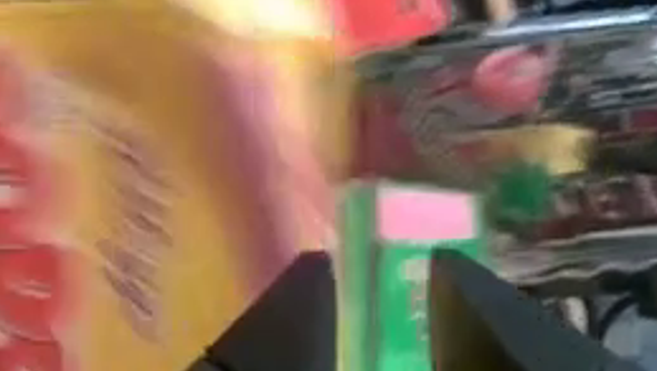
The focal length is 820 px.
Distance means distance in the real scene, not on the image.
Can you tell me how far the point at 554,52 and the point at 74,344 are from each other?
0.188m

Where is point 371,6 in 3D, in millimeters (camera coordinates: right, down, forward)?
(10, -44, 201)

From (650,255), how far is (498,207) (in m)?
0.049

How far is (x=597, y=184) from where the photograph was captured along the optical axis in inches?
10.35

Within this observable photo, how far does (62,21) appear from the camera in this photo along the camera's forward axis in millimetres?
124

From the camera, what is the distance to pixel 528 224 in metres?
0.274

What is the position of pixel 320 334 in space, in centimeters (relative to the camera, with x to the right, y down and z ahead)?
(-0.1, 1.5, 8.2)

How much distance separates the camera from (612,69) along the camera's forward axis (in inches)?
10.18

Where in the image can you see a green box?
(402,280)

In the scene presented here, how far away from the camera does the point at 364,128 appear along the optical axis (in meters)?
0.289

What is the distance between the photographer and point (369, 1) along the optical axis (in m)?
0.200

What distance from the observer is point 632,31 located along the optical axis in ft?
0.842

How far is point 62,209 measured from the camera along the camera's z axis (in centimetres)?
12.9
